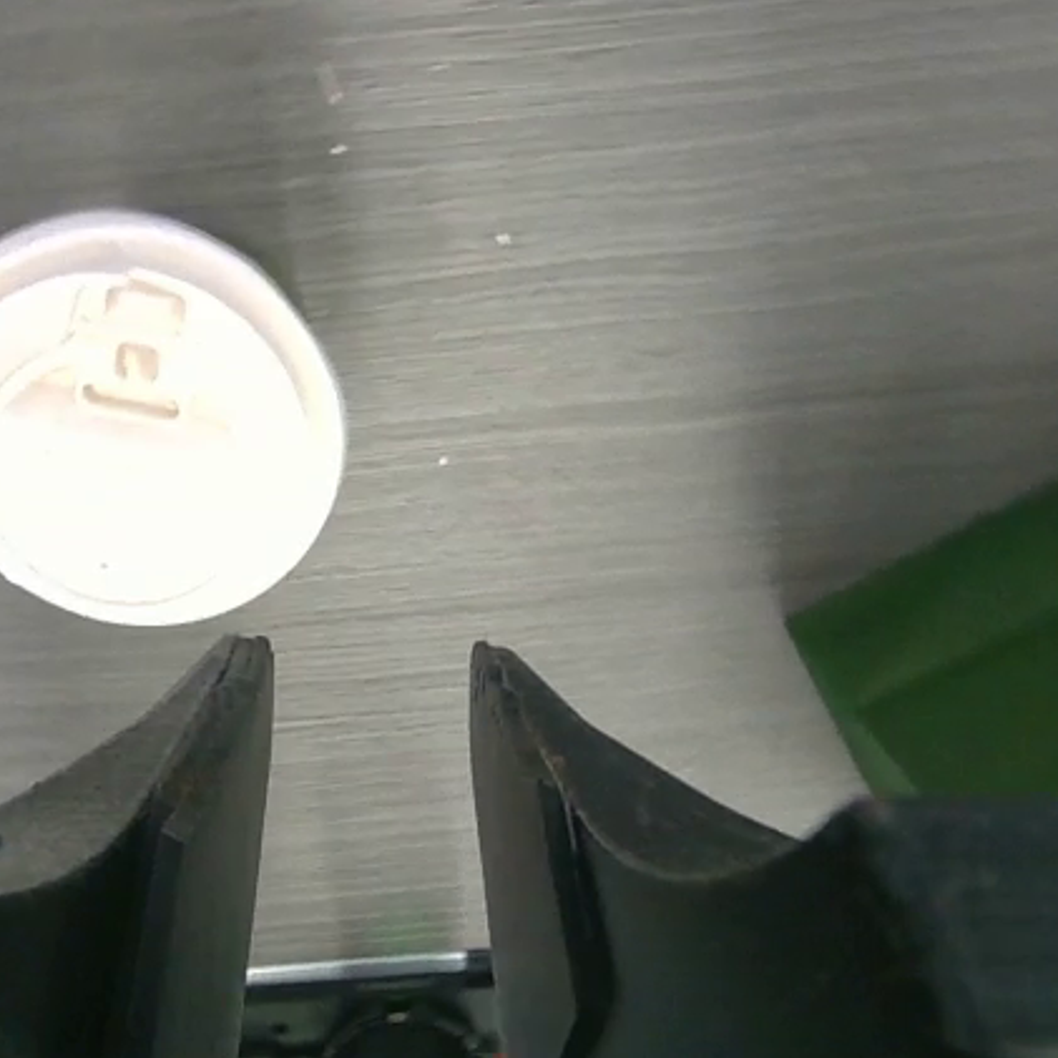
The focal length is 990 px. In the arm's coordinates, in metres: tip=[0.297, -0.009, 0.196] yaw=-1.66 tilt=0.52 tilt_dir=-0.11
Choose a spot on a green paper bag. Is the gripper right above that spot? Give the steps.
Green paper bag: pixel (1021, 619)
Where the gripper would land: (364, 396)
Error right in the picture ≈ 0.196 m
Error up in the picture ≈ -0.055 m
Picture right, in the arm's axes = (cos(yaw), sin(yaw)) = (cos(-1.66), sin(-1.66)) = (-0.089, -0.996)
Picture up, in the arm's axes = (-sin(yaw), cos(yaw)) = (0.996, -0.089)
Move = error right · picture right + error up · picture up = 0.196 · (-0.089, -0.996) + (-0.055) · (0.996, -0.089) = (-0.072, -0.190) m
Target = tip + move = (0.297, -0.009) + (-0.072, -0.190) = (0.225, -0.199) m
Distance to move = √((-0.072)² + (-0.190)²) = 0.203 m
Lined up (within 0.02 m)? 0.203 ≥ 0.02, so no
